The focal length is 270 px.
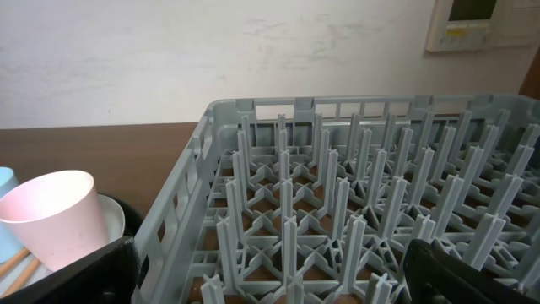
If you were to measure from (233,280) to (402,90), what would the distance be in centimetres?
55.1

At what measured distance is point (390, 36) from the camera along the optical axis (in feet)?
1.805

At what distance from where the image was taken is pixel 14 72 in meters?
0.566

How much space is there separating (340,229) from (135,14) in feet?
1.732

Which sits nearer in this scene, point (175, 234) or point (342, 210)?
point (175, 234)

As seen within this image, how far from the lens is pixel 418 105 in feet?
1.435

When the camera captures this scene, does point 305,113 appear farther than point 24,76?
No

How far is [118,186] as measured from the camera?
424 millimetres

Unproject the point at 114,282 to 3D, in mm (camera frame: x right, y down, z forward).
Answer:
(-46, 40, 82)

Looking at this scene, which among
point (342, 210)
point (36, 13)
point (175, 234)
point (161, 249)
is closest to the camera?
point (161, 249)

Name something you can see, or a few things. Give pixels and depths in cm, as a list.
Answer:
- dishwasher rack (338, 210): 27.3 cm
- pink cup (55, 220): 23.6 cm

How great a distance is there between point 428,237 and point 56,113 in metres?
0.740

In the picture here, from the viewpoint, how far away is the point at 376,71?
23.04 inches

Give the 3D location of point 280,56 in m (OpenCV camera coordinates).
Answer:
(0.027, -0.196, 0.563)

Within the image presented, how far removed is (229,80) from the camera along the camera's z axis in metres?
0.586

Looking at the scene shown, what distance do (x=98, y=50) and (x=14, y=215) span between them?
41.0cm

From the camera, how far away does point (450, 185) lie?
255mm

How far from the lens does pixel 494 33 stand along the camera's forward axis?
0.546 metres
